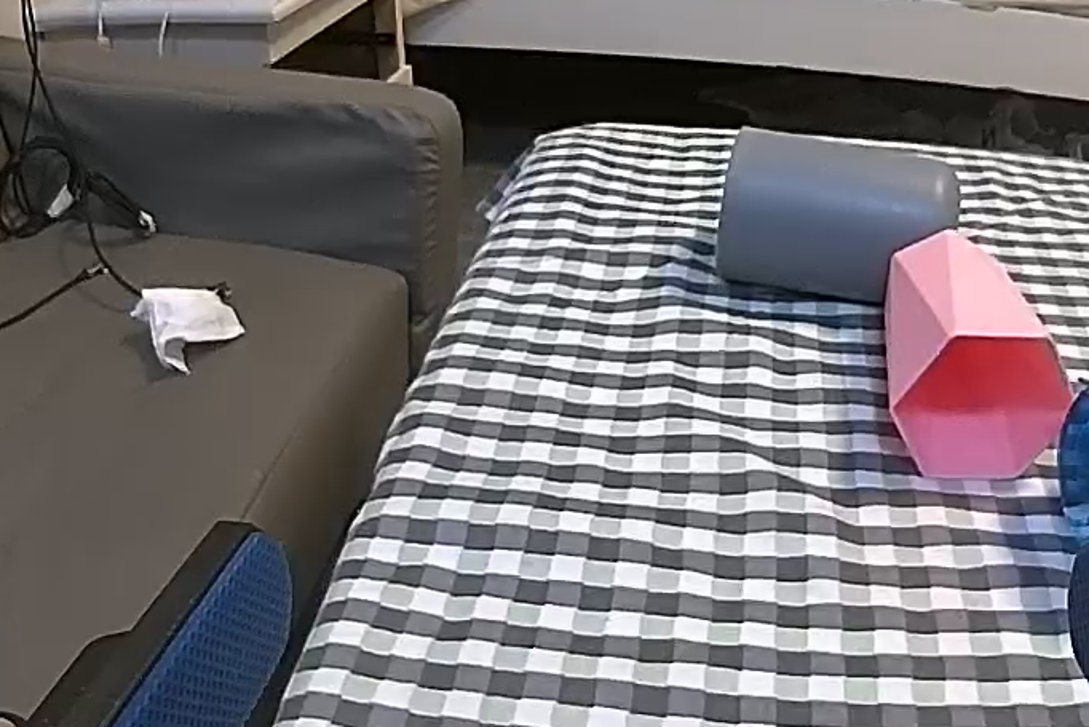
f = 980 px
How wide is the pink hexagonal cup, so I know how far to open the claw, in cm? Roughly is fine. Format: JSON
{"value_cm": 6}
Which is nearer to us in this shot, the pink hexagonal cup or the grey cylinder? Format: JSON
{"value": "pink hexagonal cup"}
